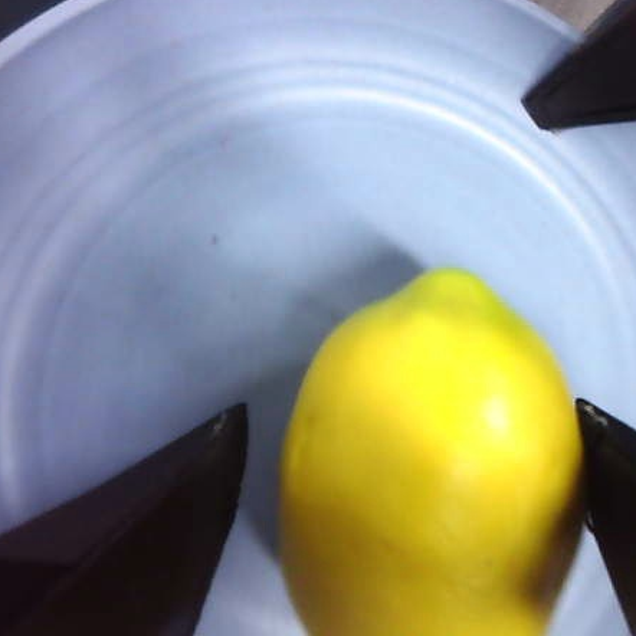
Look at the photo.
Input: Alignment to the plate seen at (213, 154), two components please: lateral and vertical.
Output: Adjust 0.043m left and 0.050m up.
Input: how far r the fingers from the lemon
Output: About 0.043m straight-line.
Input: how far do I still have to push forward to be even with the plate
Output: 0.029m from the fingertips.
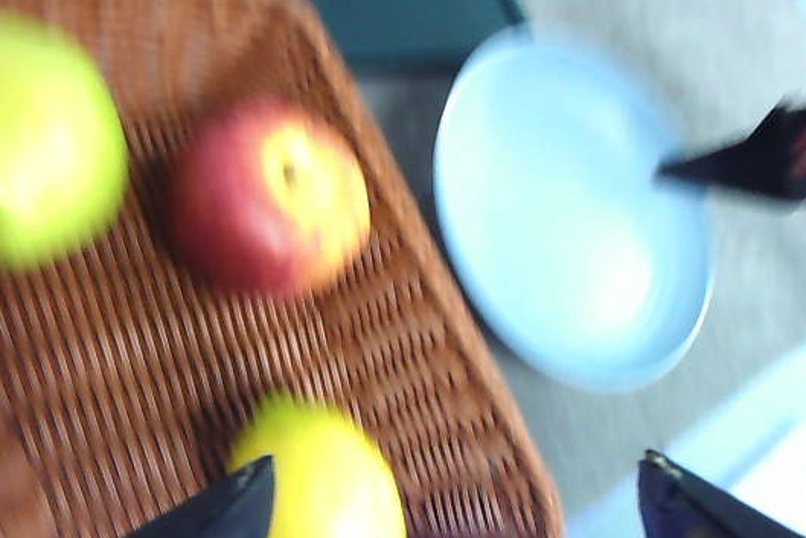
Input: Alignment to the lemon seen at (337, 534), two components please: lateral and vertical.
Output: Adjust 0.041m left and 0.072m down.
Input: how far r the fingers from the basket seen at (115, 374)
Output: About 0.182m straight-line.
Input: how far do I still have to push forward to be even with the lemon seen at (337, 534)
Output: 0.079m from the fingertips.
